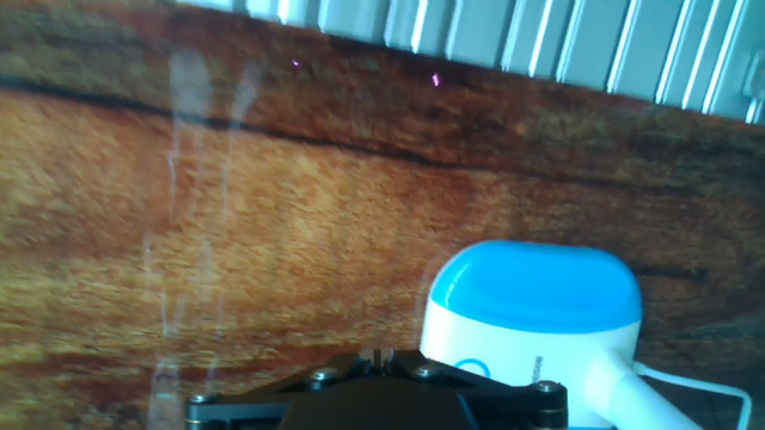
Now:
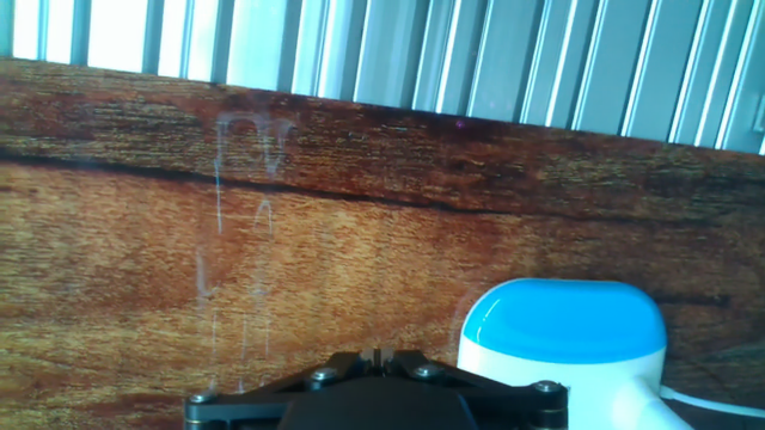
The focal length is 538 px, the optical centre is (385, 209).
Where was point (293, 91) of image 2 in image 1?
[251, 14]
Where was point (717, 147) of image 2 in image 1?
[704, 111]
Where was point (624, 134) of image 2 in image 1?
[610, 90]
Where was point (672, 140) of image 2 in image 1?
[659, 100]
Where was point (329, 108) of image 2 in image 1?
[292, 36]
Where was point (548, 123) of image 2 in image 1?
[531, 72]
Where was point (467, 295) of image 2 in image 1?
[437, 258]
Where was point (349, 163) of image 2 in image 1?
[313, 101]
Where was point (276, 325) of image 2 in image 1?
[227, 282]
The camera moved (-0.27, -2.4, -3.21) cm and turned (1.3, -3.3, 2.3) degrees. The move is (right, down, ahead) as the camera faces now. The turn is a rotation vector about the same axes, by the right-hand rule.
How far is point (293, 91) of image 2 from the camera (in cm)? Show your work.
In image 1: (251, 14)
Lens distortion: small
Corrected for the turn = (251, 14) rotated by (-1.3, 3.3, -2.3) degrees = (277, 35)
Shift in y = 35 - 91 = -56 px
Pixels from centre = 35 - 209 = -174 px
Depth = (focal length * move down - pixels from centre * move ahead) / shift = (538 * (-2.4) - (-174) * (-3.21)) / (-56) = (-1291.2 - 558.54) / (-56) = -1849.74 / (-56) = 33.0 cm
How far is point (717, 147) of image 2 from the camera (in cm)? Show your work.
In image 1: (704, 111)
Lens distortion: small
Corrected for the turn = (704, 111) rotated by (-1.3, 3.3, -2.3) degrees = (742, 106)
Shift in y = 106 - 147 = -41 px
Pixels from centre = 106 - 209 = -103 px
Depth = (focal length * move down - pixels from centre * move ahead) / shift = (538 * (-2.4) - (-103) * (-3.21)) / (-41) = (-1291.2 - 330.63) / (-41) = -1621.83 / (-41) = 39.6 cm
